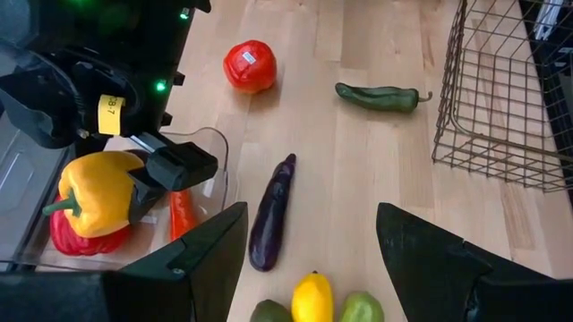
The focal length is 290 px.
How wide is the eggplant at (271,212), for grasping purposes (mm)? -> About 34 mm
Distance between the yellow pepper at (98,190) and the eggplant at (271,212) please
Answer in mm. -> About 187 mm
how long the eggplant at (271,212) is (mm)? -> About 144 mm
